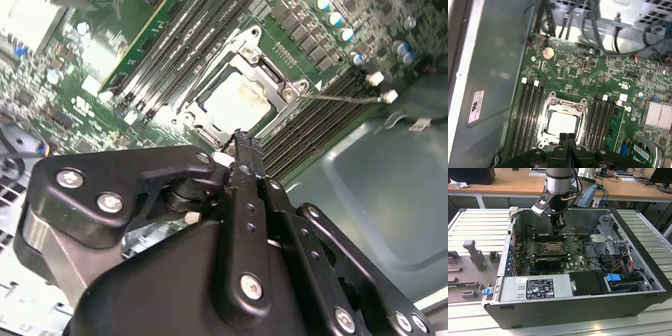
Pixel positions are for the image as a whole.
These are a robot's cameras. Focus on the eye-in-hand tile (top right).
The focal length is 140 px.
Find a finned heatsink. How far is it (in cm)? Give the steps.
Position in the image: (658, 113)
Edge pixels: (657, 128), (662, 103)
Size in the image = √((662 - 657)² + (128 - 103)²) = 25 px
Physical size ≈ 4.2 cm
Depth = focal length × physical size / size in the image = 140 × 4.2 / 25 = 23.5 cm
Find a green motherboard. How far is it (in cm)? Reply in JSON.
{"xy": [570, 69], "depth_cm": 24.1}
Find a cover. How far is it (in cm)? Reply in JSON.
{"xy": [565, 103], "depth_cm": 23.6}
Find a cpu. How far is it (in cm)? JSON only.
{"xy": [562, 122], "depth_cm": 23.4}
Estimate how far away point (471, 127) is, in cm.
13.3
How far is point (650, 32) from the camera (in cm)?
25.5
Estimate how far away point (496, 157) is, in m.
0.224
